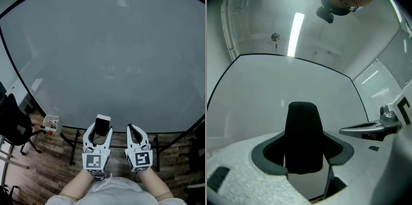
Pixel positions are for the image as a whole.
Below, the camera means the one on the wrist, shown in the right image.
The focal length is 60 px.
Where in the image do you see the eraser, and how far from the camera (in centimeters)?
(303,135), 9.5 centimeters

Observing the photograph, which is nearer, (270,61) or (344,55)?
(270,61)

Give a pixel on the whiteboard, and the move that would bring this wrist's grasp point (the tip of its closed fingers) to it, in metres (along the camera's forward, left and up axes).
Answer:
(275,88), offset (0.131, 0.149, 0.117)

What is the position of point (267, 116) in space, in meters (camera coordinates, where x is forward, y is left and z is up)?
(0.186, 0.148, -0.049)

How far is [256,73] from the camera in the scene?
0.230 metres

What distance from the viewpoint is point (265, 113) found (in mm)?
185

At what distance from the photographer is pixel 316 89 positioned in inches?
13.32

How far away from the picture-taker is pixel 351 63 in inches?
63.76

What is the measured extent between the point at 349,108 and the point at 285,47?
1.911m

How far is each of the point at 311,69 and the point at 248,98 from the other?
1.369 feet

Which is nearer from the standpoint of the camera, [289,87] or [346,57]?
[289,87]

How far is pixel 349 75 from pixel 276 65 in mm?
2242

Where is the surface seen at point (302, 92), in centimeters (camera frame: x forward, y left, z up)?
(29.0, 3.4, 5.0)

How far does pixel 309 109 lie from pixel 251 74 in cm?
34.9

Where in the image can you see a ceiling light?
(295, 33)

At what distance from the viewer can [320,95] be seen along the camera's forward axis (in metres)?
0.327

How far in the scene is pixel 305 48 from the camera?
5.315 feet

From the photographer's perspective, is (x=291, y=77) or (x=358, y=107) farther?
(x=358, y=107)

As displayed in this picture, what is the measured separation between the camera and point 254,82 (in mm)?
206

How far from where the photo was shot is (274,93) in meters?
0.231
